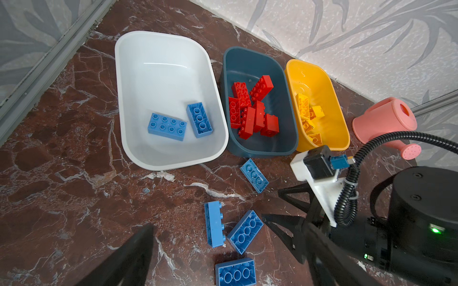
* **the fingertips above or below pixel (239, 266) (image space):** above
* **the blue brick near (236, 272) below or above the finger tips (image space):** below
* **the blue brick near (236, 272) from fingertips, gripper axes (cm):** right 1.5, then down 21.0, then forward 8.5
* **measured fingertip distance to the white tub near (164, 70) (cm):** 35.3
